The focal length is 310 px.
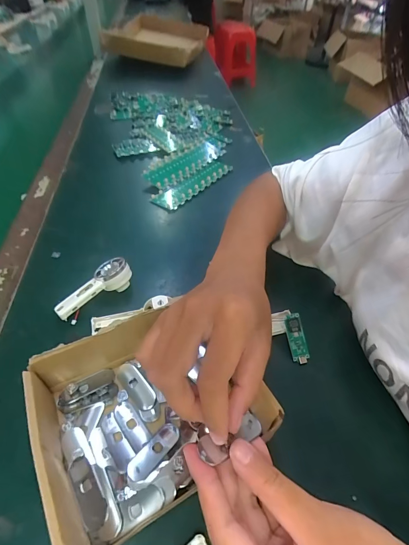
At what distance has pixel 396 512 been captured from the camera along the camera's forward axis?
10.61 inches

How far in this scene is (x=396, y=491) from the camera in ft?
0.91

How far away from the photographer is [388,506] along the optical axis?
0.27m

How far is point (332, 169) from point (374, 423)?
0.859 feet

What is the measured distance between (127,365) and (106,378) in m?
0.02

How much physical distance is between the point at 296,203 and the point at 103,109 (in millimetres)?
608

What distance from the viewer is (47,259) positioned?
401 mm

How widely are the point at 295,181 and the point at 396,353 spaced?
0.665 ft

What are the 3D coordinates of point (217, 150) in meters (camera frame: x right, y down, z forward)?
(0.026, -0.252, 0.632)

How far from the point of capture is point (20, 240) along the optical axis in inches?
16.62

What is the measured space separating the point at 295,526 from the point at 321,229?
27.2 centimetres

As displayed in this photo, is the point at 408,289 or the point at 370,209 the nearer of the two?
the point at 408,289

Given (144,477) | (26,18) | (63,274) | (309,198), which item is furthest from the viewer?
(26,18)

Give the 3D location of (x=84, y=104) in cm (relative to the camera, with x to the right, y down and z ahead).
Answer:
(-41.2, -57.4, 105.1)

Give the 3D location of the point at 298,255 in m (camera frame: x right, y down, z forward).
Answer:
(0.127, -0.022, 0.414)

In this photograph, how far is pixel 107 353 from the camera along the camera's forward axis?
0.955 feet

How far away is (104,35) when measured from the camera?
85.0 centimetres

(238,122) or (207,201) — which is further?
(238,122)

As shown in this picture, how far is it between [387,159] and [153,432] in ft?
0.98

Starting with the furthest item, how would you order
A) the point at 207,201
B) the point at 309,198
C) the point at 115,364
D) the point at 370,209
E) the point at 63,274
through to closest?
the point at 207,201 > the point at 63,274 > the point at 309,198 > the point at 115,364 > the point at 370,209

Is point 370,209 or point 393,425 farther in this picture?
point 393,425

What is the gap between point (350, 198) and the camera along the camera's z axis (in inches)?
11.30

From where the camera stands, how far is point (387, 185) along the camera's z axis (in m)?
0.25
